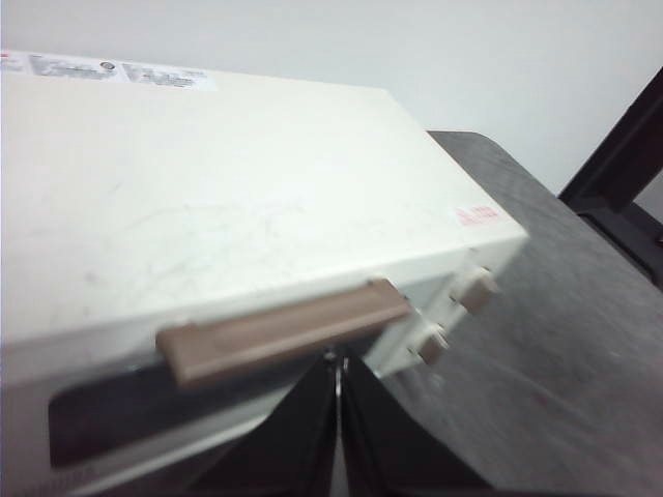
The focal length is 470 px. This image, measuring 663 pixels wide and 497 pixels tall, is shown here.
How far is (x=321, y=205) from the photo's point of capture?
285 millimetres

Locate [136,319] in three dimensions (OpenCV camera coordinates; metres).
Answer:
(-0.082, 0.029, 0.192)

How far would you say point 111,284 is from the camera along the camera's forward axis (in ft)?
0.628

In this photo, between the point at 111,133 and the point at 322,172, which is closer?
the point at 111,133

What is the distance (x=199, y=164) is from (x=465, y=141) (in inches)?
34.16

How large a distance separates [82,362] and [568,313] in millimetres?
665

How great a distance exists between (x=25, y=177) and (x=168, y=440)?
0.187m

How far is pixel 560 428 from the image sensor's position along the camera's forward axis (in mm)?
520

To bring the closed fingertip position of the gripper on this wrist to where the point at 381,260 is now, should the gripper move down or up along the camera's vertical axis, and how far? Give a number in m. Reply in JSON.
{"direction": "up", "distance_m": 0.023}

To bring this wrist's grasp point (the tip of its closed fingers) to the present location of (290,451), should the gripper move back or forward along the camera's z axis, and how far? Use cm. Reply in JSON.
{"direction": "back", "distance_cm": 4.7}

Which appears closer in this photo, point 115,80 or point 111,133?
point 111,133

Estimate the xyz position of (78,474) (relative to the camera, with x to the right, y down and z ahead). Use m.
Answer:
(-0.154, 0.133, 0.278)

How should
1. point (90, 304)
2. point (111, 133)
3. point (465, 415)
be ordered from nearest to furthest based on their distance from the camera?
1. point (90, 304)
2. point (111, 133)
3. point (465, 415)

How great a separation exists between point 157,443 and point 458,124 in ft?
3.073

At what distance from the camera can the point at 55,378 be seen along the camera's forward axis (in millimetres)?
194

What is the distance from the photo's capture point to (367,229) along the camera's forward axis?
0.936 ft

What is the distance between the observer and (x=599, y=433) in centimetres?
53.8

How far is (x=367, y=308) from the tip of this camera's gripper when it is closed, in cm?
13.2

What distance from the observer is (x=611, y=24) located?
1.080 m

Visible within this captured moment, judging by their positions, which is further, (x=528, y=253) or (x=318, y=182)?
(x=528, y=253)

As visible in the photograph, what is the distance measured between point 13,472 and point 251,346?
14.7 cm

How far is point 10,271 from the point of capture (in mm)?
179

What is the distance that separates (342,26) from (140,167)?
509mm

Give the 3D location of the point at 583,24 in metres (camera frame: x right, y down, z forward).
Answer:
(0.532, -0.489, 1.027)

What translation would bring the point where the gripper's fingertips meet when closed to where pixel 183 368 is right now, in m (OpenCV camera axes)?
(-0.064, 0.019, 0.069)

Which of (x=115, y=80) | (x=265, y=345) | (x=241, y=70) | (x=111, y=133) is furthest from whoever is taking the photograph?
(x=241, y=70)

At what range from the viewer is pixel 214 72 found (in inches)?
14.21
